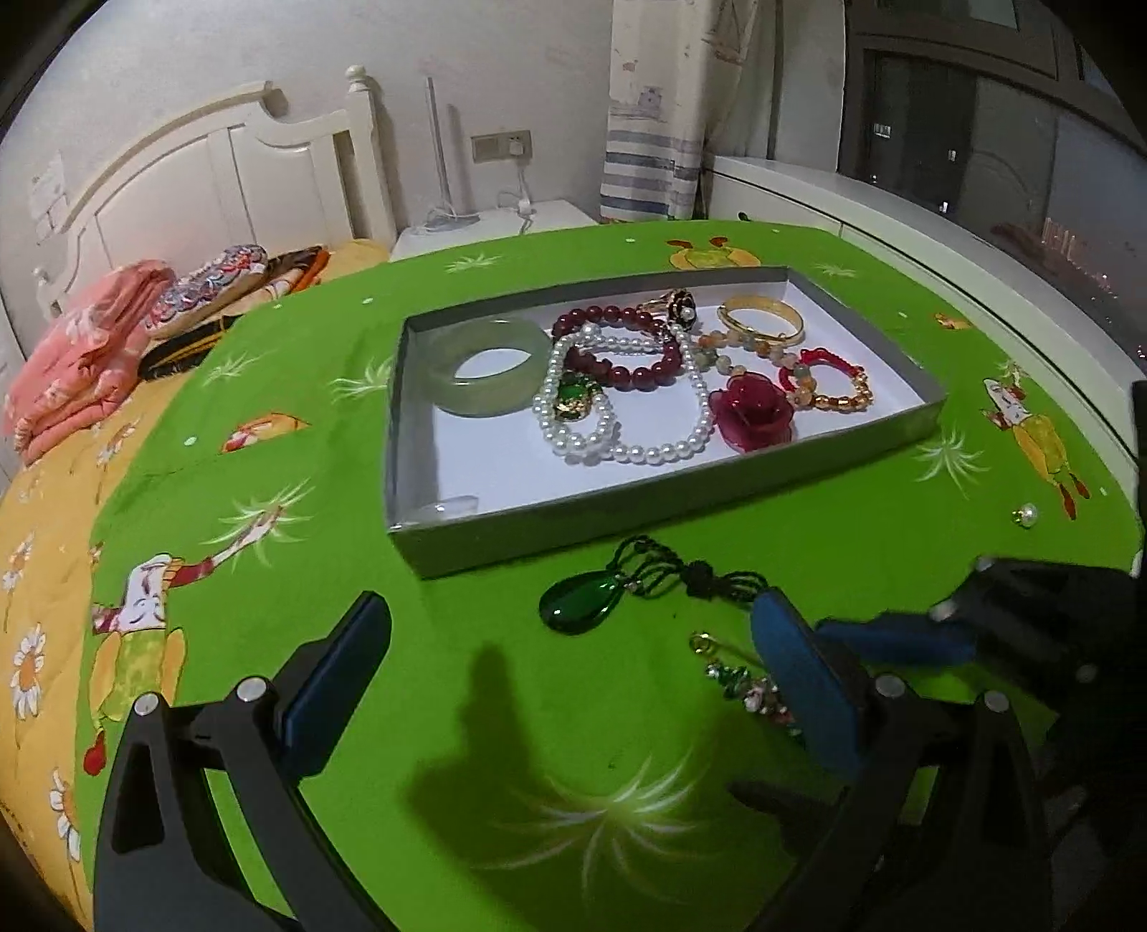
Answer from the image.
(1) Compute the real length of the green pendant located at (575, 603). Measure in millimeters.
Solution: It comes to about 32 mm.
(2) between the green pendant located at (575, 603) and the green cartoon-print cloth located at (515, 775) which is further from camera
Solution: The green pendant is more distant.
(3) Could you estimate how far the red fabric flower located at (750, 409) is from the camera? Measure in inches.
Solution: About 7.6 in from the camera.
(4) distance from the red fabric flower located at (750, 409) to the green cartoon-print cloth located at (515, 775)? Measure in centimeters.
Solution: My estimate is 17.8 cm.
